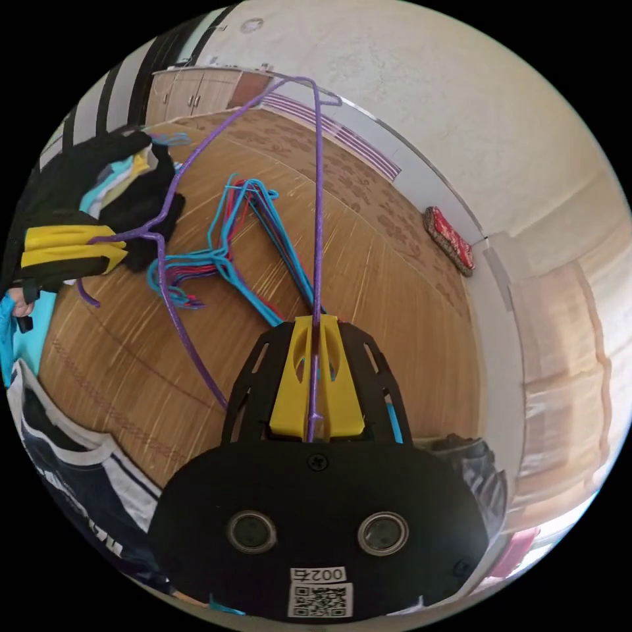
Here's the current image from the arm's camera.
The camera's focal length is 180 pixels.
Does the camera see pixel 465,340 from a shorter distance than pixel 286,184?

No

Could you estimate how far pixel 446,361 is from the camera? Tell me briefly.

0.695 meters.

Need depth of pixel 419,363 from the camera. Tell me briefly.

That's 0.582 meters.

Is pixel 347,214 at less than 0.32 meters from the camera?

No

Who's farther from the camera here, pixel 282,276 or pixel 362,407? Tell me briefly.

I'd go with pixel 282,276.

Please compute the straight-line distance between pixel 465,340 and pixel 419,363. Tell me briefly.

That's roughly 0.652 meters.

how far apart pixel 362,407 and pixel 286,184
Tell me briefly.

approx 0.778 meters

